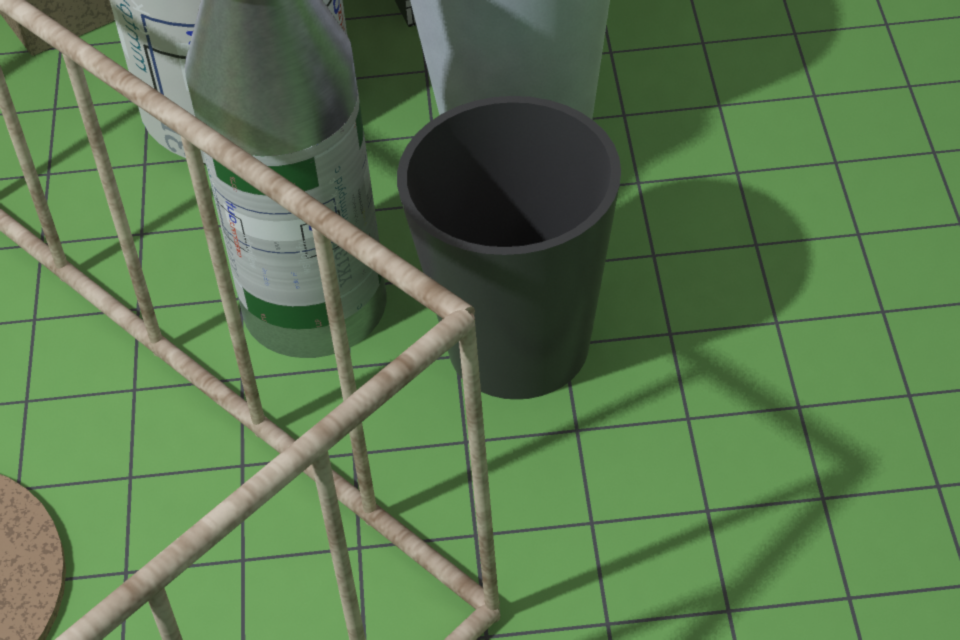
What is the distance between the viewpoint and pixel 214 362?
595mm

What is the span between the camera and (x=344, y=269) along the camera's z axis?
56.9cm

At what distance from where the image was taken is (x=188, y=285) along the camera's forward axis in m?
0.62

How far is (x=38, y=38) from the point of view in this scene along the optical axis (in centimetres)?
69.8

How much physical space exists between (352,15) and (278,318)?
176 millimetres

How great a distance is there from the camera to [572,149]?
1.820 ft

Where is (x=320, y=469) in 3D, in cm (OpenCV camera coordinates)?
(-3.6, 3.4, 40.6)

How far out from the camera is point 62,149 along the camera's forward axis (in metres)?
0.67

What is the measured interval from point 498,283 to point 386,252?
0.09 metres

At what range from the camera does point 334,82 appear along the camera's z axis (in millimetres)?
517

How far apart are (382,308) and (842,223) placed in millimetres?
163

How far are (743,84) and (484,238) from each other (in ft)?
0.47

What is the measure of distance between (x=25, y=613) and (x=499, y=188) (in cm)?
19.7

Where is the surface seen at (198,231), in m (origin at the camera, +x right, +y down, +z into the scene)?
(-0.101, -0.032, 0.635)

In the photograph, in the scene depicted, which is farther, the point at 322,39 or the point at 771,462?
the point at 771,462

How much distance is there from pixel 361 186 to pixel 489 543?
127 millimetres

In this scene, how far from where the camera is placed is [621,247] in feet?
2.03

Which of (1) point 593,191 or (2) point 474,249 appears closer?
(2) point 474,249

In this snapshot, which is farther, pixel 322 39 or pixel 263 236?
pixel 263 236

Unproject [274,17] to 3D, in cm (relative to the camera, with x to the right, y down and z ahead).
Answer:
(-5.8, -8.5, 49.8)

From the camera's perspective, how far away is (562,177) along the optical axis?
56.5 cm
